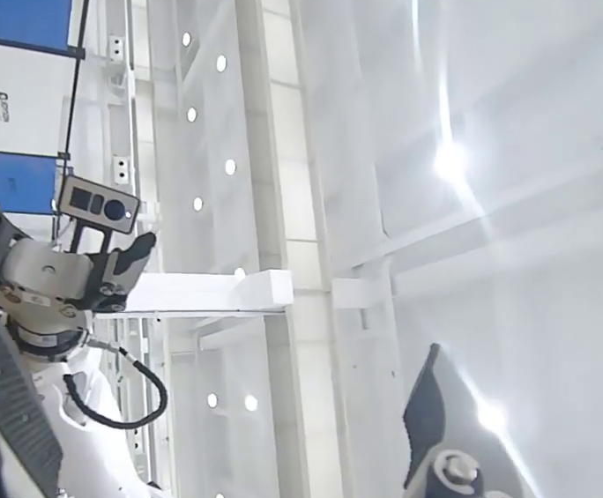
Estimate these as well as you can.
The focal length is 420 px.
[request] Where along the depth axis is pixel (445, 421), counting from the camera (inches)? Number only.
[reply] 3.8
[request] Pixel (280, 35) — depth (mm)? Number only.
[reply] 5549
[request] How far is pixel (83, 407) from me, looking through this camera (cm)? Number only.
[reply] 32.5
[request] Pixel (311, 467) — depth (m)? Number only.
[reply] 4.510
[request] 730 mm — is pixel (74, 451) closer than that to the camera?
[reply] Yes.
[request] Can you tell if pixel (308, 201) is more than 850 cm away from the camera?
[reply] No.
